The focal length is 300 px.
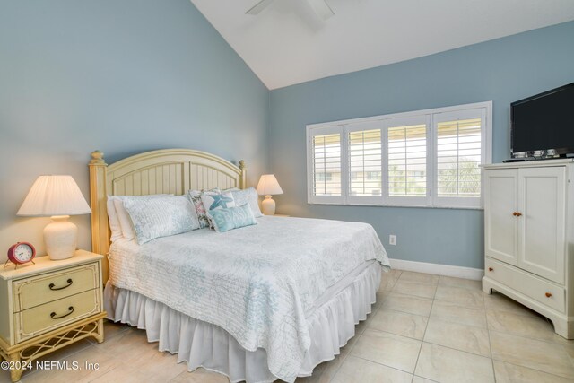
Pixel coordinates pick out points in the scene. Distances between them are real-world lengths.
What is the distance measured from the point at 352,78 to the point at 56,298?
381 cm

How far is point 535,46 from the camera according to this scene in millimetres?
2918

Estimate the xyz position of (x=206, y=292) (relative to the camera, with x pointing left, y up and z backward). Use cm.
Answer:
(46, -59, -172)

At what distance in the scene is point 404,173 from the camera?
361 centimetres

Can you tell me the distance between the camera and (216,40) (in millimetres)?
3719

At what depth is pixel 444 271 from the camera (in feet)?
11.4

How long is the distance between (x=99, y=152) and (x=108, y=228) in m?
0.64

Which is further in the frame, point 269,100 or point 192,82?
point 269,100

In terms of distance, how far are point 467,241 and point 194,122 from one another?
3.38 meters

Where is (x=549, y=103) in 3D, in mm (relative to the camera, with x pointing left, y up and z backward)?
(-2161, 724, -2451)

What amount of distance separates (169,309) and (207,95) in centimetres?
254

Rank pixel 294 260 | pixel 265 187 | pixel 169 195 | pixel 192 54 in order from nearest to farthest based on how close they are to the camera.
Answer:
pixel 294 260 < pixel 169 195 < pixel 192 54 < pixel 265 187

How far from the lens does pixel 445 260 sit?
136 inches

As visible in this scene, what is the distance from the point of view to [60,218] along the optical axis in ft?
7.06

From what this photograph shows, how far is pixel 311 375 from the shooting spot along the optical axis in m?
1.76

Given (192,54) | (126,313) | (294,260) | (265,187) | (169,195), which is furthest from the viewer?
(265,187)

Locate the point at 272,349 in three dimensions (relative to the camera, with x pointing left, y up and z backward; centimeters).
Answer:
(7, -76, -144)

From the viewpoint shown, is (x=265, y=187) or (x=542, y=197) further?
(x=265, y=187)

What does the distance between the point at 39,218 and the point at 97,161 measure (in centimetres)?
58

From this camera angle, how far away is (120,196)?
2414mm

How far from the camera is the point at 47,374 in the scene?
1.82m

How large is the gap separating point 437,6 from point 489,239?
7.62 ft

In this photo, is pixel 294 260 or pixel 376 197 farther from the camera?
pixel 376 197
